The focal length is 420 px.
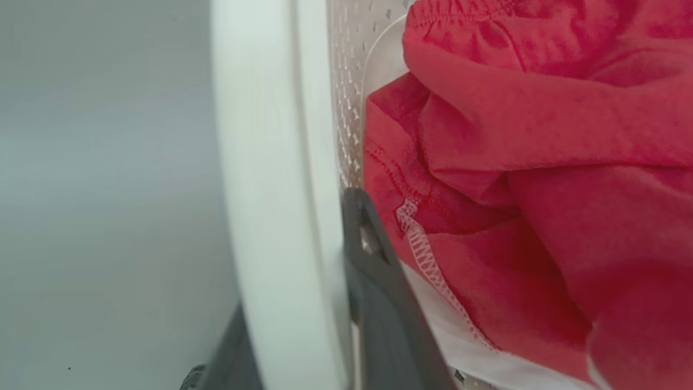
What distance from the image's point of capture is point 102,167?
0.31m

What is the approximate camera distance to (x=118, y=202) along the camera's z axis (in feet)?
1.02

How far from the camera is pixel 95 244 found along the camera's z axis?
1.024 feet

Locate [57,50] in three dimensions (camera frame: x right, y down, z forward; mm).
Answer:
(-230, -115, 314)

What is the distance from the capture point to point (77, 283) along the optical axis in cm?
31.3

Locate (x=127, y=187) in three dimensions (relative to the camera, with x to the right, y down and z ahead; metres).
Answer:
(-0.168, -0.005, 0.311)

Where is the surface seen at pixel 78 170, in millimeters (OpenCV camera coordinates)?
(-207, -19, 310)

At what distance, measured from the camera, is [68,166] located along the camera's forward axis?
0.31 meters

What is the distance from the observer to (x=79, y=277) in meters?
0.31

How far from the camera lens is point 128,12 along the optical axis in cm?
31.9

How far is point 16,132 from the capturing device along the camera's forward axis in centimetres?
31.1

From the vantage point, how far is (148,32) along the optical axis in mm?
317
